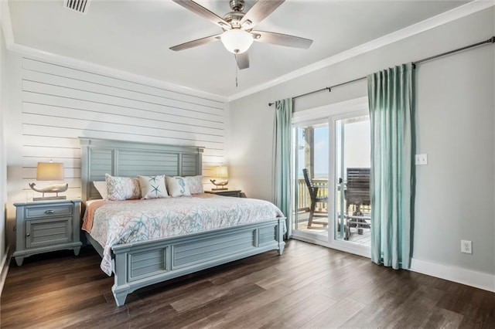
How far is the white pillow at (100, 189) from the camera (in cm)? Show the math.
Endpoints: (103, 180), (103, 199)
Physical size ~ 27.3 cm
Size in pixels = 199 - 180 = 19 px
Focal length ~ 260 px
Distance = focal length * physical size / size in pixels = 260 * 27.3 / 19 = 373.6 cm
